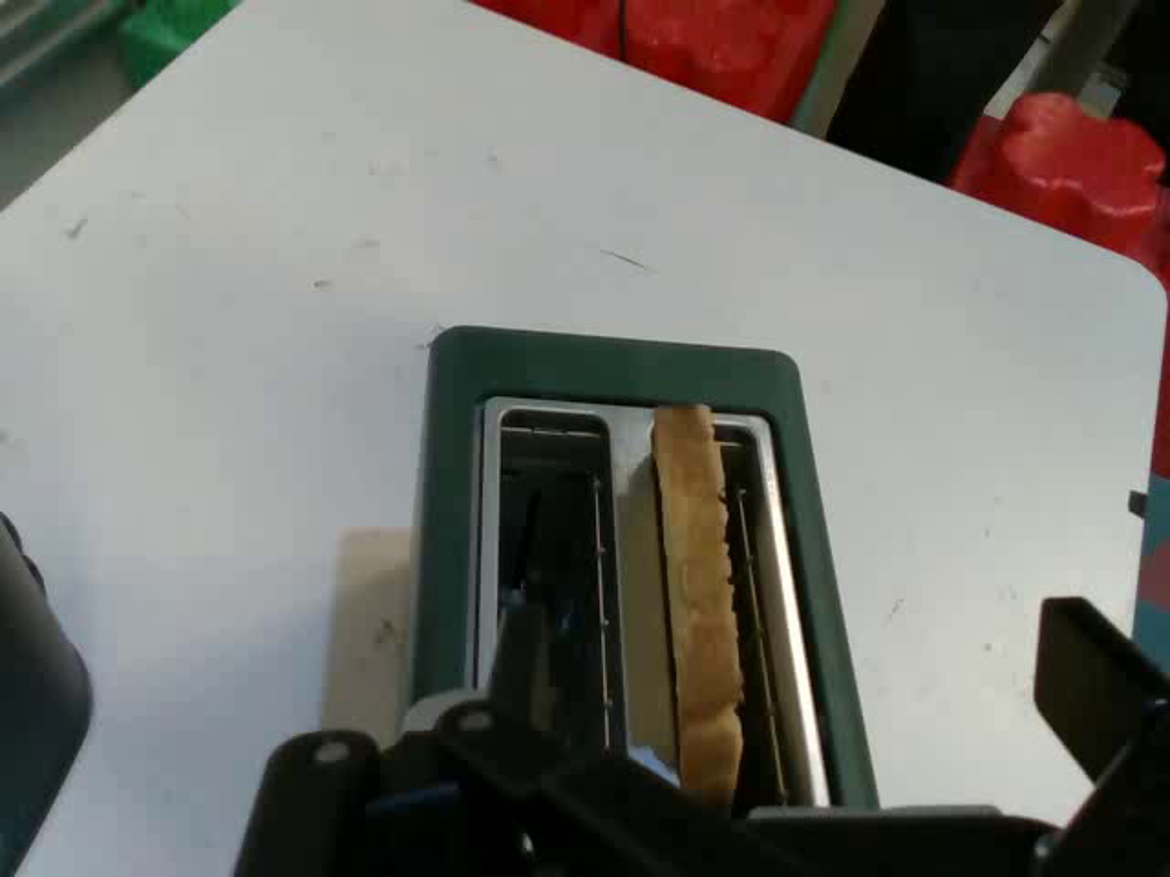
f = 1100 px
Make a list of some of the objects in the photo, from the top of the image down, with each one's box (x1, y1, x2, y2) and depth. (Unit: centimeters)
- red plastic stool: [625, 0, 835, 122]; 96.0 cm
- red plastic stool: [951, 93, 1170, 477]; 82.2 cm
- green plastic object: [411, 327, 878, 808]; 35.8 cm
- green toaster: [410, 327, 878, 815]; 38.7 cm
- bread slice: [653, 406, 742, 808]; 28.6 cm
- dark gray object: [0, 513, 91, 875]; 38.9 cm

